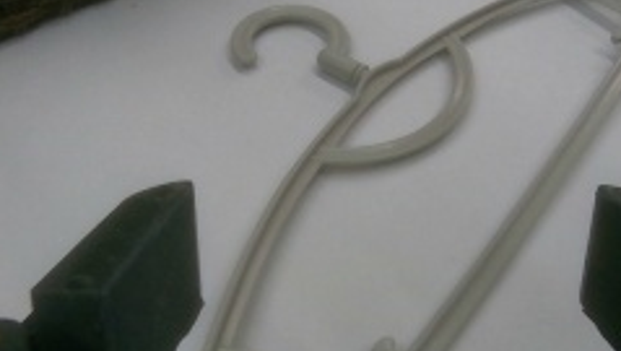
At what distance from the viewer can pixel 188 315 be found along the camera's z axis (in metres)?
0.094

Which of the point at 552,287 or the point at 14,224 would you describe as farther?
the point at 14,224

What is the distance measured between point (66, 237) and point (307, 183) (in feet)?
0.337

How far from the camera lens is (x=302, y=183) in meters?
0.248

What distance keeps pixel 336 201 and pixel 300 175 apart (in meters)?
0.020

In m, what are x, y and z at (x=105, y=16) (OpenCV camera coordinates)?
(-0.120, -0.093, 0.339)

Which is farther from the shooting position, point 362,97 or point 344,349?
point 362,97

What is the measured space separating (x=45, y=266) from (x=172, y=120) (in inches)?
3.55

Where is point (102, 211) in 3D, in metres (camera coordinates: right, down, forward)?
(-0.088, 0.016, 0.246)

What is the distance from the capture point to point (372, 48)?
0.317 m

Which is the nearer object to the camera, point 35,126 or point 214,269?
point 214,269

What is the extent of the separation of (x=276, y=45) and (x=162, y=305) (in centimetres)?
25.2

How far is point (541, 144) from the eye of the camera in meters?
0.266

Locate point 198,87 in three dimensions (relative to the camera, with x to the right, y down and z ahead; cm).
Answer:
(-5.7, -4.6, 29.7)

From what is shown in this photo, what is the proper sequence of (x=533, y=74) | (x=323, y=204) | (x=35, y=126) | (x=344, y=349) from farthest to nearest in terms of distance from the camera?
1. (x=533, y=74)
2. (x=35, y=126)
3. (x=323, y=204)
4. (x=344, y=349)

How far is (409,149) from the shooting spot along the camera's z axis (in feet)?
0.851

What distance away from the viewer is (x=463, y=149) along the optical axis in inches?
10.41

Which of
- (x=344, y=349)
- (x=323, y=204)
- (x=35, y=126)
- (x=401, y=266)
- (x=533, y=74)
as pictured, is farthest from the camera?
(x=533, y=74)

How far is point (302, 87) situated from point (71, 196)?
0.402 ft

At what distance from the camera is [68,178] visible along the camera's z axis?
25.8 centimetres

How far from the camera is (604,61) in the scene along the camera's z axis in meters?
0.307

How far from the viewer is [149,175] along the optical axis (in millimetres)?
258

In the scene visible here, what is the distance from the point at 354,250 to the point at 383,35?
148 millimetres
